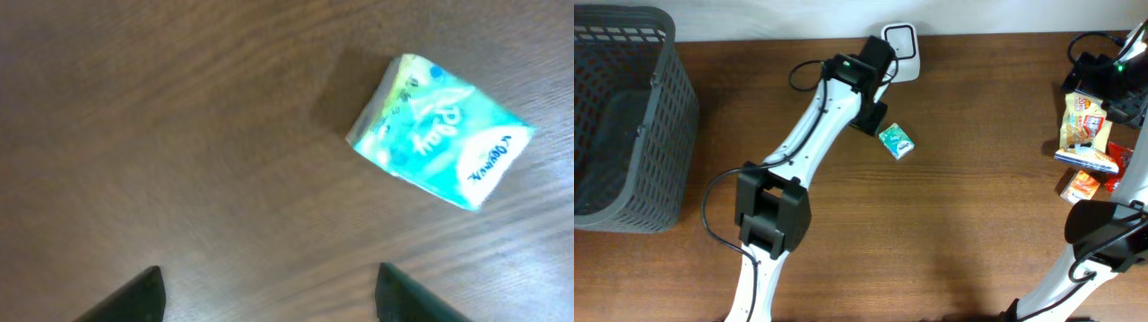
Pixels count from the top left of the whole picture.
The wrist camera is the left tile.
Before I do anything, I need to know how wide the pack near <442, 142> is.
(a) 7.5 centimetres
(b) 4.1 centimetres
a

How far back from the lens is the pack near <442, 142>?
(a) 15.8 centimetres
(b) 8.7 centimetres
a

